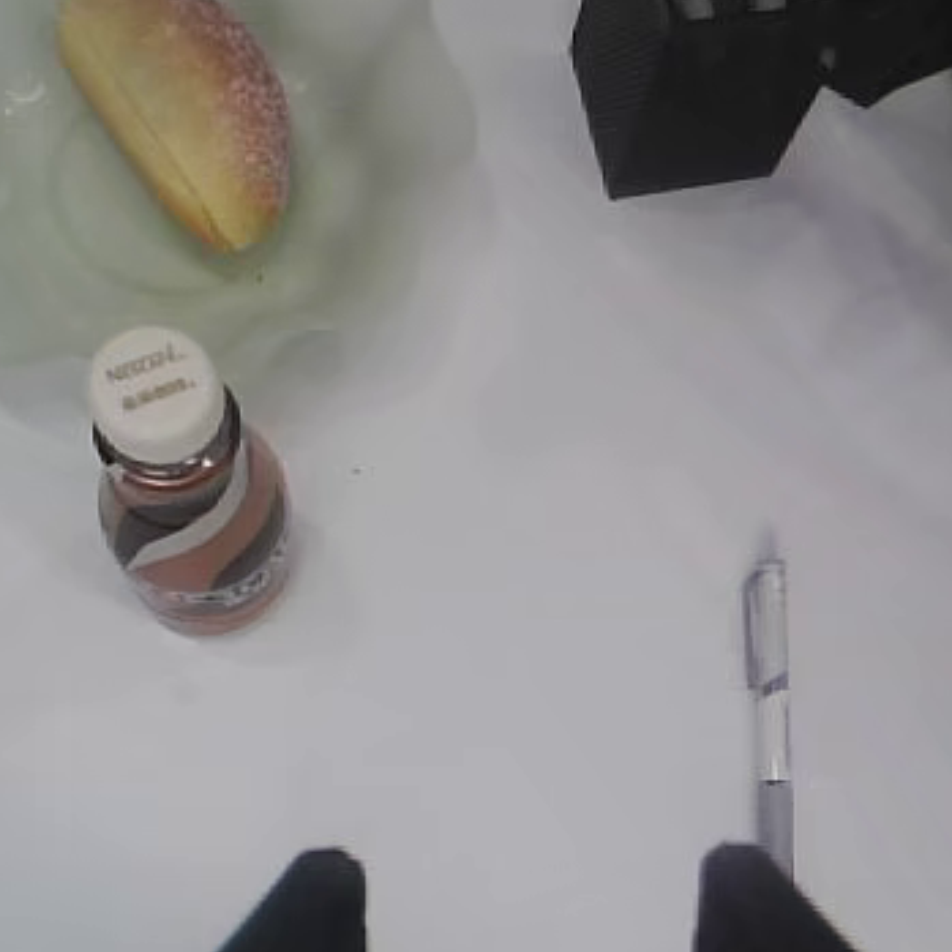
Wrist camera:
**Question:** To protect a centred gripper from the pen holder at column 691, row 102, on which side should a bumper pad go, right or left?
**Answer:** right

**Question:** If the right half of the photo were blacked out, could you still see the part of the pen holder at column 691, row 102?
**Answer:** no

**Question:** If you counted objects on each side of the photo's vertical midline, which side's count, right or left, would leave out the white cap at column 159, row 402?
**Answer:** right

